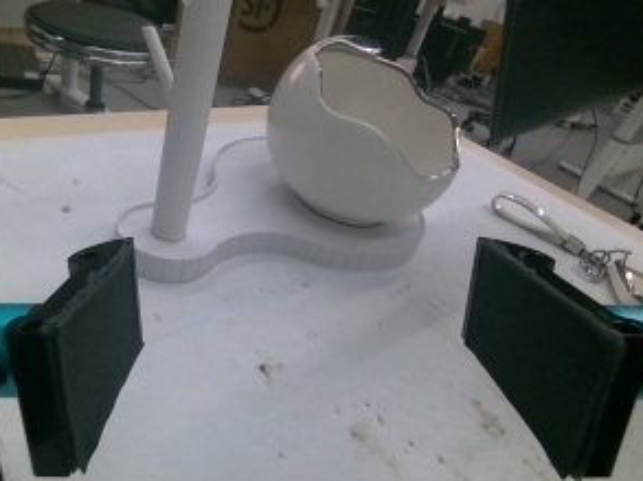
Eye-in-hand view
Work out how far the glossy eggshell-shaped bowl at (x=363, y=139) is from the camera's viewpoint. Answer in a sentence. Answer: In camera coordinates, the glossy eggshell-shaped bowl at (x=363, y=139) has a depth of 27cm.
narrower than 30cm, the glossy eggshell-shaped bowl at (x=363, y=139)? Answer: yep
